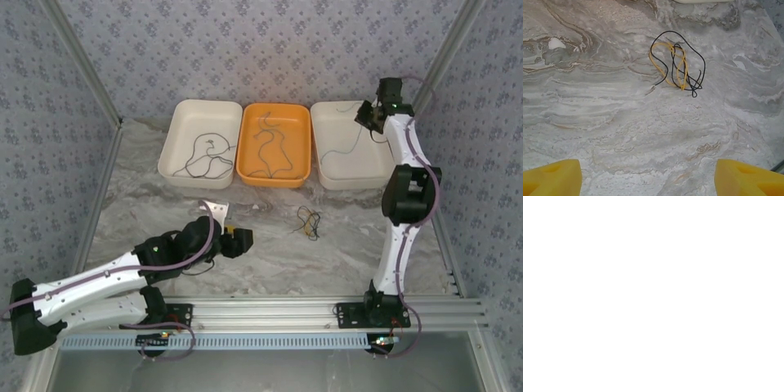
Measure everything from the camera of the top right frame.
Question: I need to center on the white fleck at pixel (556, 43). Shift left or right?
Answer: Left, that's it.

